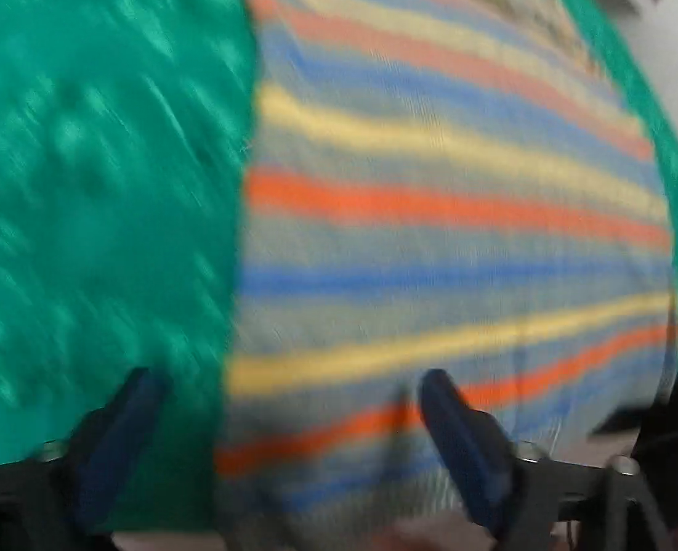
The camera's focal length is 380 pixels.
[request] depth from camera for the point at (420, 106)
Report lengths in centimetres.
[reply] 14.2 centimeters
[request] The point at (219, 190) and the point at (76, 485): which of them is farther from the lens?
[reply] the point at (219, 190)
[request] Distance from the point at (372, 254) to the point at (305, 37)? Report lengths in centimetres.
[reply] 9.0 centimeters
